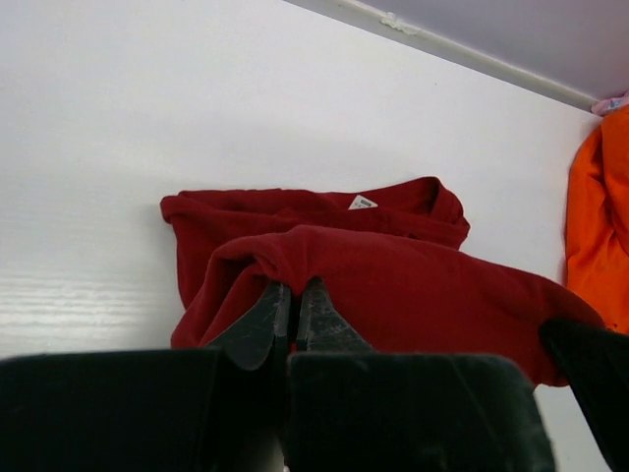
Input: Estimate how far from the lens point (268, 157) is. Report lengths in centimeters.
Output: roughly 32 cm
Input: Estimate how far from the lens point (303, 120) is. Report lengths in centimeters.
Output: roughly 34 cm
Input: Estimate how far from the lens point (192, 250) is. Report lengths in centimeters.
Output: roughly 26 cm
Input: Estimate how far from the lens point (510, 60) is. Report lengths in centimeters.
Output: roughly 47 cm
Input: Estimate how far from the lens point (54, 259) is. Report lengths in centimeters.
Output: roughly 25 cm
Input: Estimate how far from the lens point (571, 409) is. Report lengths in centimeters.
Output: roughly 39 cm
